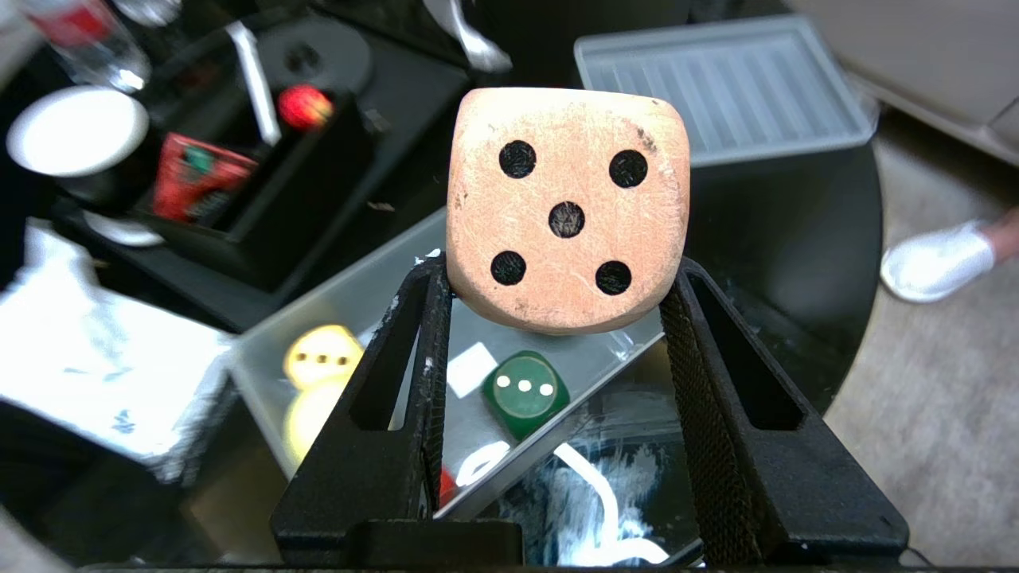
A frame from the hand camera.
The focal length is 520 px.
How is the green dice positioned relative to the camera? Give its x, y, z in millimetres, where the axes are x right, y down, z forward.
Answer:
(11, 69, 347)
